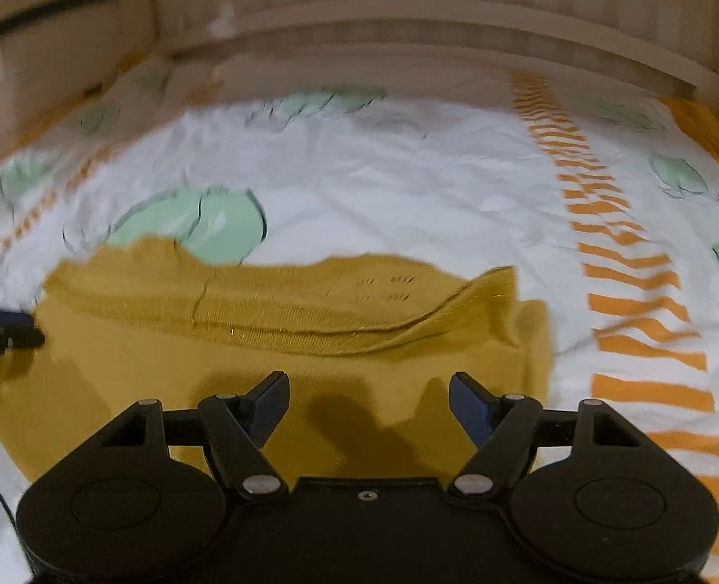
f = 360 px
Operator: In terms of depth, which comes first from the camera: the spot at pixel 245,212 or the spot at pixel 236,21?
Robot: the spot at pixel 245,212
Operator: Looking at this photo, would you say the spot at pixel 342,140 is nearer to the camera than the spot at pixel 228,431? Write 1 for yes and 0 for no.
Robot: 0
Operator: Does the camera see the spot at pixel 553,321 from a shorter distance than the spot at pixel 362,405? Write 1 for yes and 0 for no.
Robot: 0
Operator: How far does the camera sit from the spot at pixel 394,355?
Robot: 0.177 metres
